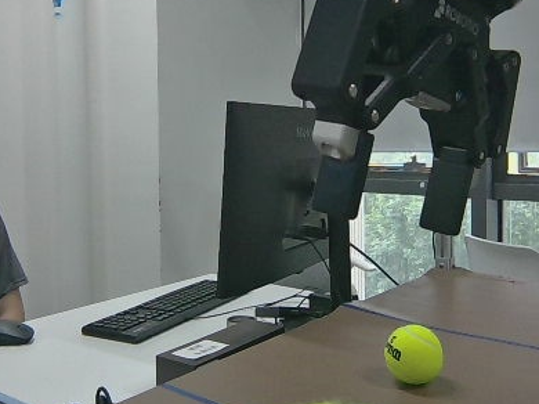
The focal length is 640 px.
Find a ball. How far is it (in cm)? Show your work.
Position in the image: (413, 349)
Endpoints: (413, 324), (413, 383)
Apparent size = 383 − 324 = 59 px
Actual size ≈ 6.8 cm
Depth = focal length × actual size / apparent size = 640 × 6.8 / 59 = 73.8 cm
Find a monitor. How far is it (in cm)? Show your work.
Position in the image: (271, 235)
Endpoints: (271, 282), (281, 107)
Apparent size = √((281 − 271)² + (282 − 107)²) = 175 px
Actual size ≈ 31.5 cm
Depth = focal length × actual size / apparent size = 640 × 31.5 / 175 = 115.2 cm
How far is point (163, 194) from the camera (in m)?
2.43
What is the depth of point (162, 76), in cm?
242.6
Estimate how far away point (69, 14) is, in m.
2.52
